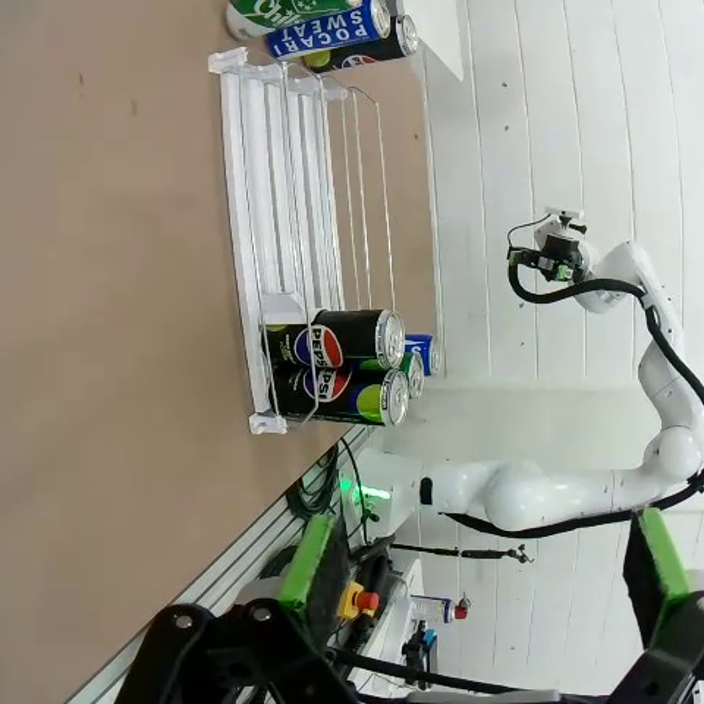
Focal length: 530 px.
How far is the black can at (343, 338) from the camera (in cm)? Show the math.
True size ≈ 13.5 cm
Edge pixels: (267, 338), (404, 338)
Size in pixels = 404 − 267 = 137 px
Distance = focal length × true size / size in pixels = 530 × 13.5 / 137 = 52.2 cm
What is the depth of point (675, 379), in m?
0.94
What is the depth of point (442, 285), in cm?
215.1
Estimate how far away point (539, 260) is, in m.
0.97
